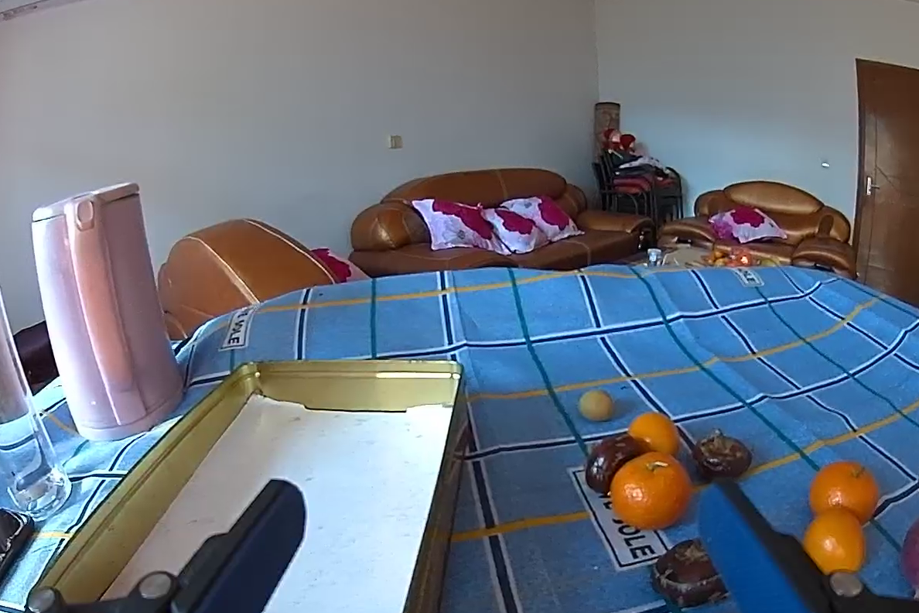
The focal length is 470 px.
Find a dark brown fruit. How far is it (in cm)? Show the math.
Position in the image: (618, 450)
Endpoints: (588, 483), (630, 436)
Span in the image = sqrt((630 - 588)^2 + (483 - 436)^2) = 63 px
Real span: about 3.8 cm
Distance from the camera = focal length * real span / span in the image = 470 * 3.8 / 63 = 28.3 cm
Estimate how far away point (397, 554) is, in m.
0.237
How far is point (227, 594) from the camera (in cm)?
6.6
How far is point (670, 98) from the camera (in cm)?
384.9
